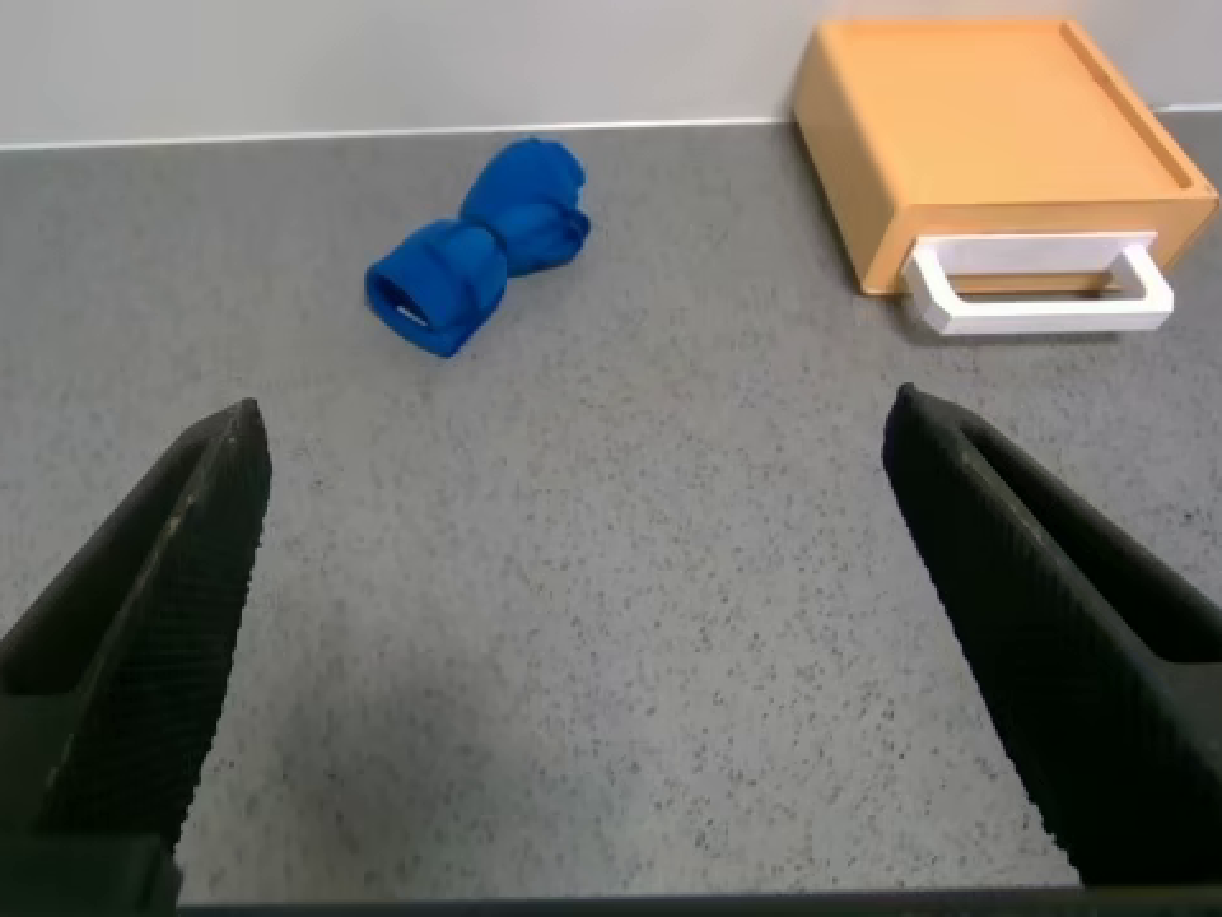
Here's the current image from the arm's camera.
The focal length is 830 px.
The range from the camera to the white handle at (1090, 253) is 0.509 m.
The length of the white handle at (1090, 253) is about 0.149 m.
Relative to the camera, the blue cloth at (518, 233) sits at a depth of 0.533 m.
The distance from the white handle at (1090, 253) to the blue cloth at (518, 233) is 0.359 m.
